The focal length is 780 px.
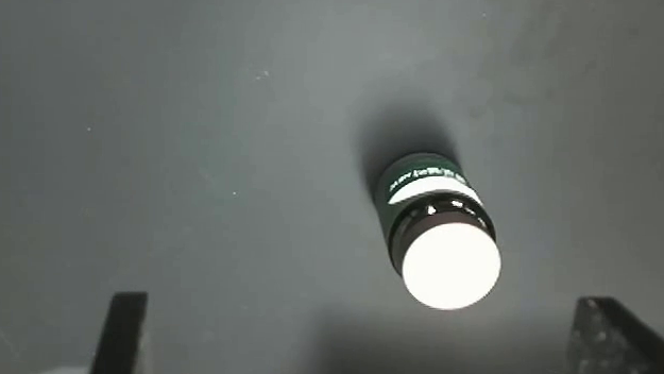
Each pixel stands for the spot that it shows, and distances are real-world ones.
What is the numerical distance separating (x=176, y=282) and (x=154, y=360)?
0.250 ft

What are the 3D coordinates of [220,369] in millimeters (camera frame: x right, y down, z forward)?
(-89, 146, 613)

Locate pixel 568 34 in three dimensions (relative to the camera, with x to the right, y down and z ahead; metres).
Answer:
(0.148, -0.096, 0.533)

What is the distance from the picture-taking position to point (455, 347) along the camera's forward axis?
619 millimetres

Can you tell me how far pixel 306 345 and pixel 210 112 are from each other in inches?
7.95

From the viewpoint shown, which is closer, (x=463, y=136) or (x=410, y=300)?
(x=463, y=136)

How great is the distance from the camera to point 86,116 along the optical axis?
528mm

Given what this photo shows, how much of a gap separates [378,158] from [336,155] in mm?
30

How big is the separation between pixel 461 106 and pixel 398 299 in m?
0.152

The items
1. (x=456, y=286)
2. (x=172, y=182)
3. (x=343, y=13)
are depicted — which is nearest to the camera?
(x=456, y=286)

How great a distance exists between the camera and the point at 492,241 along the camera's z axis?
45.8 cm

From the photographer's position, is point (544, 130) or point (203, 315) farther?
point (203, 315)

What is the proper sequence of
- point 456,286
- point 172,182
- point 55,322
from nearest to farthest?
point 456,286, point 172,182, point 55,322

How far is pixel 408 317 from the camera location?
1.987ft

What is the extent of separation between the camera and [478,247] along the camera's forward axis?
45.7cm

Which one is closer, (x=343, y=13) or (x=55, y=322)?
(x=343, y=13)

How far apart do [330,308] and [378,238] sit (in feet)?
0.223

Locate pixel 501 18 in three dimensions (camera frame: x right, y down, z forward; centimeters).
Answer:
(10.6, -10.6, 52.6)

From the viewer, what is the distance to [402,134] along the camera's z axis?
0.550 meters

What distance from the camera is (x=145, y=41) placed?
1.684 ft

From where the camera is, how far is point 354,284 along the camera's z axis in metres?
0.591

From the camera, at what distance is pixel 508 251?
1.935 ft

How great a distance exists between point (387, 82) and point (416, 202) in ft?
0.328
